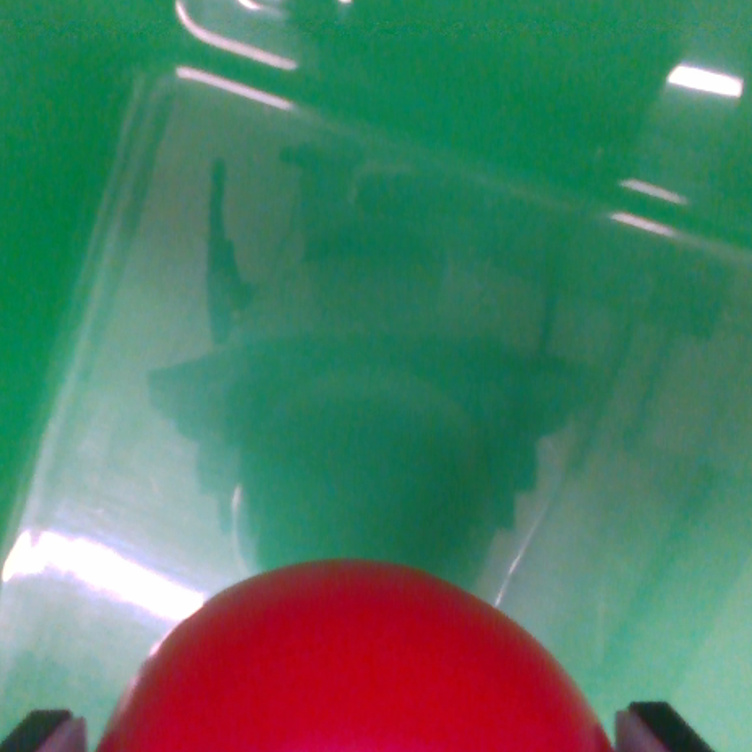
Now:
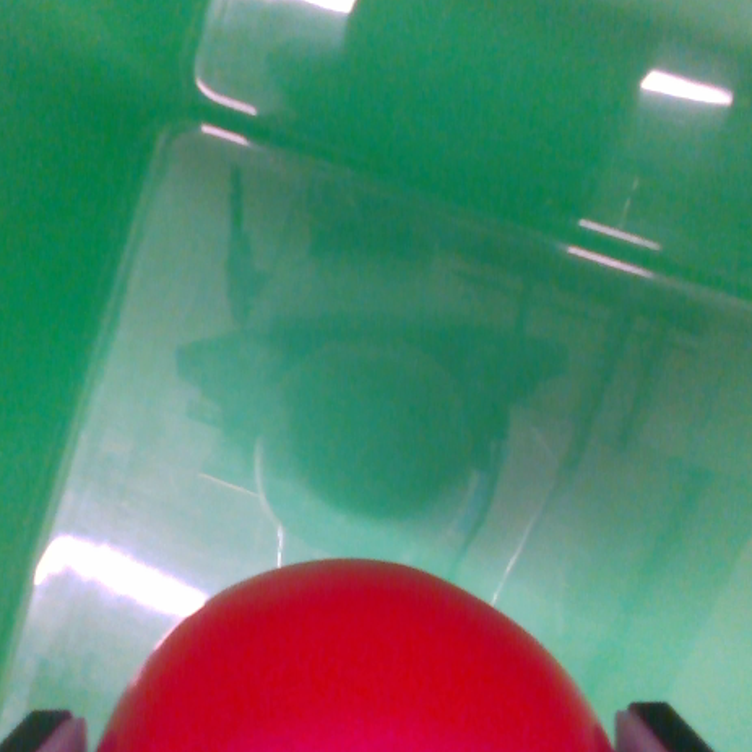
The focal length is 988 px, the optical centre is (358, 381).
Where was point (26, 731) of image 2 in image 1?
on the gripper
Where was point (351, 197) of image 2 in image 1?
[359, 154]
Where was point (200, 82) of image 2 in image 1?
[183, 17]
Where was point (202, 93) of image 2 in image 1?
[185, 30]
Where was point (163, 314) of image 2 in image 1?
[142, 291]
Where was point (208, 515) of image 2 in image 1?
[196, 522]
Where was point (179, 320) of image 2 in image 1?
[161, 298]
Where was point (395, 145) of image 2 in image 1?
[410, 92]
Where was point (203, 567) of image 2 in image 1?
[191, 581]
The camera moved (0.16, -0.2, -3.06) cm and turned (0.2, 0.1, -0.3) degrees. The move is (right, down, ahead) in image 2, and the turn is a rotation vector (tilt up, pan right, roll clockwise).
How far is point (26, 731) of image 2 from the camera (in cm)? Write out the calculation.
In image 1: it moves with the camera, so can't triangulate
Depth ~ 13.3 cm
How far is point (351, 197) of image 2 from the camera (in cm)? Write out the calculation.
In image 1: (359, 154)
Lens distortion: small
Without the rotation = (359, 154) rotated by (-0.2, -0.1, 0.3) degrees = (358, 158)
Parallax in y = 158 - 197 = -39 px
Pixels from centre = 158 - 381 = -223 px
Depth = (focal length * move down - pixels from centre * move ahead) / parallax = (988 * (-0.2) - (-223) * (-3.06)) / (-39) = (-197.6 - 682.38) / (-39) = -879.98 / (-39) = 22.6 cm
